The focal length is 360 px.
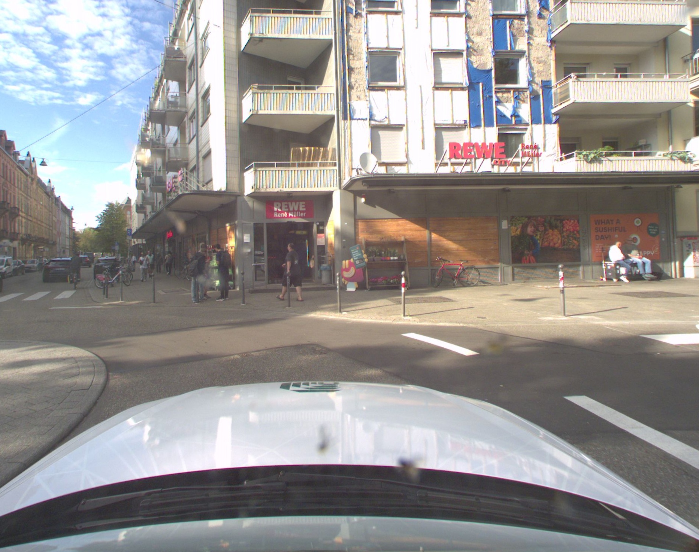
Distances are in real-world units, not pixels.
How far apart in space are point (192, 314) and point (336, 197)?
6.50 meters

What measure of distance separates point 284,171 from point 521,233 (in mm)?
8948

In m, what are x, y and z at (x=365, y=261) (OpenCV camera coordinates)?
(0.46, -0.53, 12.48)

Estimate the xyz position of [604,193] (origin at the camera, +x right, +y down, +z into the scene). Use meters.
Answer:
(9.38, -3.11, 14.69)

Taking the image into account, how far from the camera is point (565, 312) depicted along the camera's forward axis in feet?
27.7

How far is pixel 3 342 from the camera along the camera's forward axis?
18.5 ft

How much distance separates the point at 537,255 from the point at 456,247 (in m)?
3.09

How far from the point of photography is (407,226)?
521 inches

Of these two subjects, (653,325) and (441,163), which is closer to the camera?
(653,325)

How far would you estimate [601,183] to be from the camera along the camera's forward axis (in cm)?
1276

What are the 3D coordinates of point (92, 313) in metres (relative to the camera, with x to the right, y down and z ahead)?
(-6.91, 1.00, 9.08)

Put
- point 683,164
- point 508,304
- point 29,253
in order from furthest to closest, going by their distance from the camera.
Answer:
1. point 29,253
2. point 683,164
3. point 508,304

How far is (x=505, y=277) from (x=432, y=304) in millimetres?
5835

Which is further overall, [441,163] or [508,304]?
[441,163]

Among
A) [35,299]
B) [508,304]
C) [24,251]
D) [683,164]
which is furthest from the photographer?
[24,251]

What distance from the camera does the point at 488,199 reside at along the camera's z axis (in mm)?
13783

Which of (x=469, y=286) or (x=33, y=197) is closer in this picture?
(x=469, y=286)

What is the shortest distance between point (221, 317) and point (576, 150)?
1321cm

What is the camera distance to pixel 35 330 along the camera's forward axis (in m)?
6.84

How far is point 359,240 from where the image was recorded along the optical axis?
42.5ft

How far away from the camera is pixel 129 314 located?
28.5 ft

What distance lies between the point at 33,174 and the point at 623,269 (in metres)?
86.0

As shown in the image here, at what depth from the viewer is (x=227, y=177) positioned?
42.0 feet
